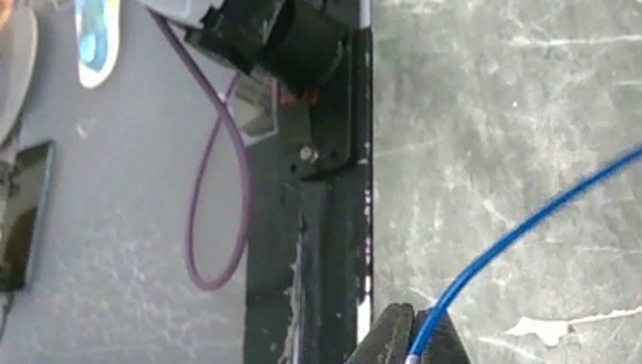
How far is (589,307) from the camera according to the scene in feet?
1.345

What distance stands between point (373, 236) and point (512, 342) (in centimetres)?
13.9

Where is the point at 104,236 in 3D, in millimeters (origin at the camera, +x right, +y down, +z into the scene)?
(-201, 53, 756)

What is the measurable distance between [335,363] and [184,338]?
16.3cm

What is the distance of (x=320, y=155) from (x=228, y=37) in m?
0.116

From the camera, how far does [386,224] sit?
1.742ft

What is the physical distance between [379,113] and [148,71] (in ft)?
1.025

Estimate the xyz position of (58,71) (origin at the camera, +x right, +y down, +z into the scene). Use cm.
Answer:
(-28.9, -12.2, 91.4)

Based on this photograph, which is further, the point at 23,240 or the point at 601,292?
the point at 23,240

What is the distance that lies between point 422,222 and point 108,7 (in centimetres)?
51.8

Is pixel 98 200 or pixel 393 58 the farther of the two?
pixel 98 200

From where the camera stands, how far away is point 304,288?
0.558 m

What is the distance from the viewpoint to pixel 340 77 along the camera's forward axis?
59.3 centimetres

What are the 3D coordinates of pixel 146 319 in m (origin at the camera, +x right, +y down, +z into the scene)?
(-0.146, 0.119, 0.673)

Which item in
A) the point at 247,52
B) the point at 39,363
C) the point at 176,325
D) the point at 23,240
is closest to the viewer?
the point at 247,52

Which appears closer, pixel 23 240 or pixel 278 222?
pixel 278 222

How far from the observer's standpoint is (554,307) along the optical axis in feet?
1.393

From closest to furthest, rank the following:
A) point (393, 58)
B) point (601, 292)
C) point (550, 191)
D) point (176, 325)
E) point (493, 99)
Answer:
point (601, 292) < point (550, 191) < point (493, 99) < point (393, 58) < point (176, 325)

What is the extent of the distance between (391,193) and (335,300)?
0.086 m

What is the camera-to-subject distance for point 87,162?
81.5 cm

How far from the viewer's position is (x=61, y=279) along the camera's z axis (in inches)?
30.78

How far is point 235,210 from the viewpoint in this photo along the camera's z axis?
25.14 inches

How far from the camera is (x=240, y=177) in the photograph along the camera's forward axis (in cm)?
64.7
